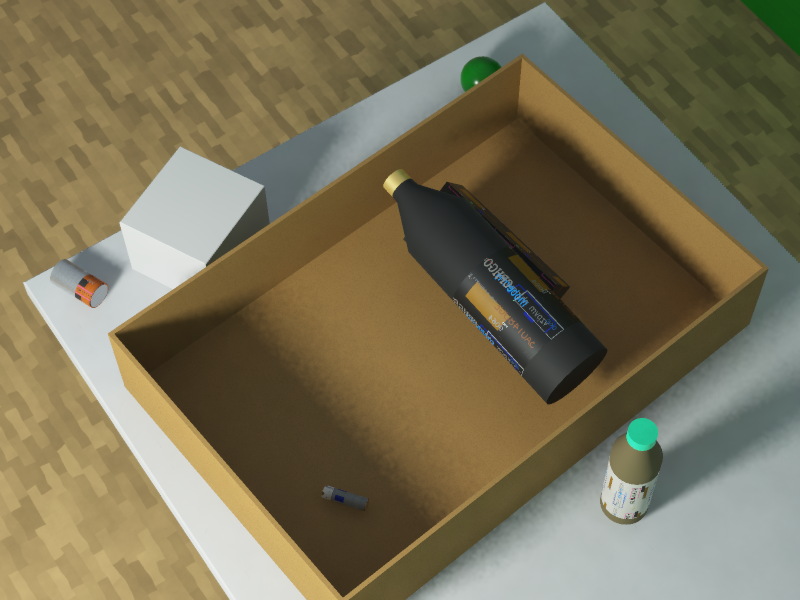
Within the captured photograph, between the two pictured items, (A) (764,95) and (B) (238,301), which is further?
(A) (764,95)

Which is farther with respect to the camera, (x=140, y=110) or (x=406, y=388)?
(x=140, y=110)

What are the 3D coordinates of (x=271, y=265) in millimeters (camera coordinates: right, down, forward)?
(-148, -40, 1846)

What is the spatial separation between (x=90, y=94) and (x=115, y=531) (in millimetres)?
843

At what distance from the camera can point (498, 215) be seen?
193.6 cm

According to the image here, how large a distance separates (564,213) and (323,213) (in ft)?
0.987

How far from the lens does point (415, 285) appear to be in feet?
6.182

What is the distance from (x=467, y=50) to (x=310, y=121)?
76.7cm

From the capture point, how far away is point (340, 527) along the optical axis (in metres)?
1.724

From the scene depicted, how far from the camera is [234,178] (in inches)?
72.82

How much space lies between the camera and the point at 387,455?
176.9 centimetres

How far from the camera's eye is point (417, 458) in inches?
69.55

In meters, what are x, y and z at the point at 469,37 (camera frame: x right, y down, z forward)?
(0.126, -0.475, 2.900)

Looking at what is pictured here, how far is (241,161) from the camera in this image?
275.9 centimetres

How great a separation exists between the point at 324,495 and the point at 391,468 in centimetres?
8.2

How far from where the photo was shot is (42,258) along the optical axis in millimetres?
2658

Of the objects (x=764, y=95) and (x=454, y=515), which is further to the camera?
(x=764, y=95)

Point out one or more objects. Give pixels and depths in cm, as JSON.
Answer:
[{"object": "box", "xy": [191, 218], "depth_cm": 182.1}, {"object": "battery", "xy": [79, 283], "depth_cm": 185.5}]
